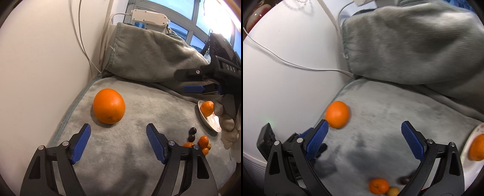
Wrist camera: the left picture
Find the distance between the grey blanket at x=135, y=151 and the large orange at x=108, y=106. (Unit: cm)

9.4

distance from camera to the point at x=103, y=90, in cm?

18.1

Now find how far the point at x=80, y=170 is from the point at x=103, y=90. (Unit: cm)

15.2

